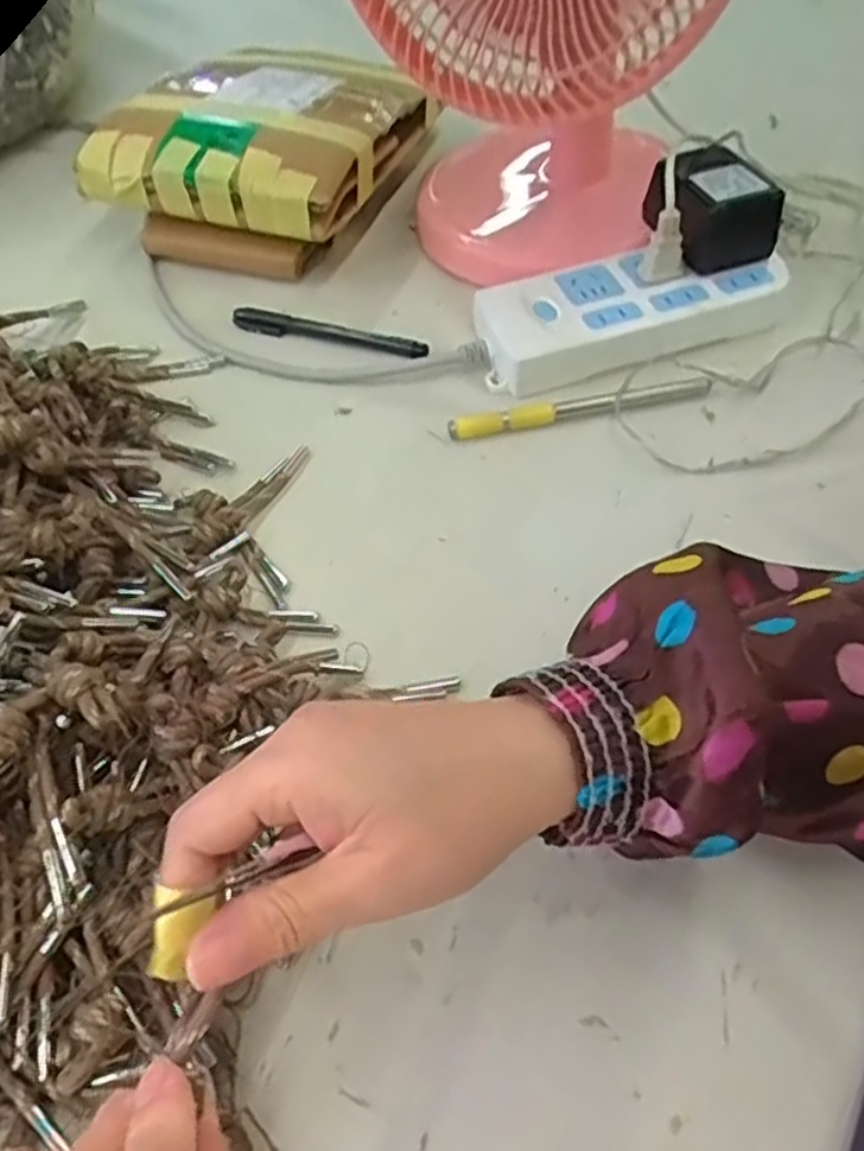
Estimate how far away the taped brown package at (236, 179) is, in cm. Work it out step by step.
Edges: (77, 154), (411, 154)
Actual span across the line of sight ≈ 24.3 cm
Span in pixels = 411 - 77 = 334 px
Focal length ≈ 820 px
Depth = focal length · actual span / span in pixels = 820 · 24.3 / 334 = 59.7 cm
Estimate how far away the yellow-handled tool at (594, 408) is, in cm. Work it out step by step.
Edges: (447, 430), (711, 384)
Actual span across the line of sight ≈ 15.1 cm
Span in pixels = √((711 - 447)² + (430 - 384)²) = 268 px
Depth = focal length · actual span / span in pixels = 820 · 15.1 / 268 = 46.2 cm
